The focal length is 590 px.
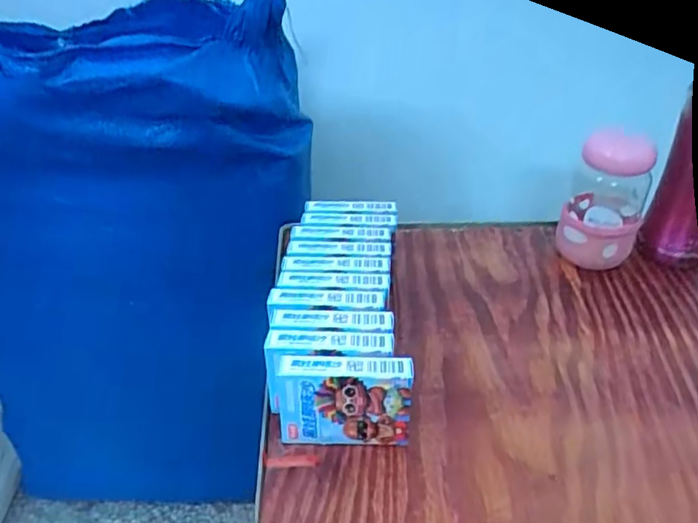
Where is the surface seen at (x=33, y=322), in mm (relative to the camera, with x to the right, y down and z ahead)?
(-490, 95, 912)

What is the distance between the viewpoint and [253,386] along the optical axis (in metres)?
1.039

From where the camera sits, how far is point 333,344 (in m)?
0.421

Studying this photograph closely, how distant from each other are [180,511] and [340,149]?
0.723 meters

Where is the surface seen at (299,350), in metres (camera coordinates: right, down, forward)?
(-0.036, 0.063, 0.418)

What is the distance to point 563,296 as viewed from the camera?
0.572m

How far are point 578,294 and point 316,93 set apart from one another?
1.512 ft

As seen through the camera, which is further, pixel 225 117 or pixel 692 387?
pixel 225 117

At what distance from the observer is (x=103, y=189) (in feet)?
2.335

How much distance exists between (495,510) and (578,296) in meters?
0.262

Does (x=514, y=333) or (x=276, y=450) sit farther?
(x=514, y=333)

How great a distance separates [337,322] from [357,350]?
35 millimetres

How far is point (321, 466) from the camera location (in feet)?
1.358

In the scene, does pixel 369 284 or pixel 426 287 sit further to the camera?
pixel 426 287

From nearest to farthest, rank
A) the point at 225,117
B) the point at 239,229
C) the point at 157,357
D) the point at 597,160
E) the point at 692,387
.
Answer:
the point at 692,387 < the point at 597,160 < the point at 225,117 < the point at 239,229 < the point at 157,357

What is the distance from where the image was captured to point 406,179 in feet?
3.878

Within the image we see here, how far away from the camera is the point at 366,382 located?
15.50 inches

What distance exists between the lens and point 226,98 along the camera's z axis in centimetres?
61.9

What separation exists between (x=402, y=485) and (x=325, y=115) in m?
0.619

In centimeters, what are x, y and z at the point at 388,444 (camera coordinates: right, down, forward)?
(2.8, 13.3, 42.5)

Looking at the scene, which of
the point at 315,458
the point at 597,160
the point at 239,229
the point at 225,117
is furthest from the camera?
the point at 239,229

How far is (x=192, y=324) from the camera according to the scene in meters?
0.937

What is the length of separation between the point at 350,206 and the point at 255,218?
0.239 m
